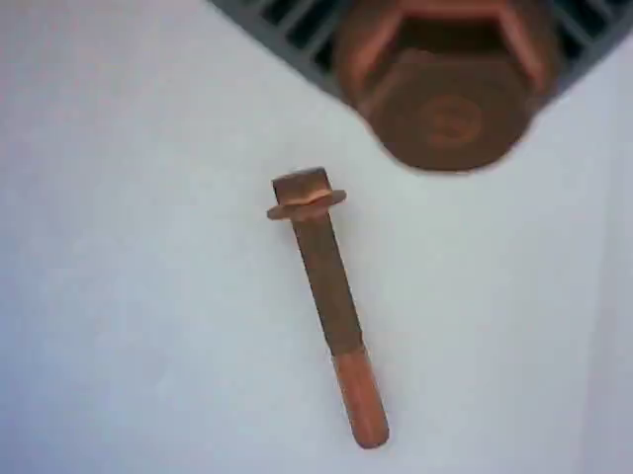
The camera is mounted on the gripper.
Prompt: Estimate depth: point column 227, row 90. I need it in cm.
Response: 26.2

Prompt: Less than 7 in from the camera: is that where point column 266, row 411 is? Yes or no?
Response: no

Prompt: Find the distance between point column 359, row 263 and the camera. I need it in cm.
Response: 25.0

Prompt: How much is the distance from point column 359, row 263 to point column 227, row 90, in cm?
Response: 12.5

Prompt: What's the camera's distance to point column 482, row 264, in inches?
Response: 9.6

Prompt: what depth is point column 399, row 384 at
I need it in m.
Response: 0.245

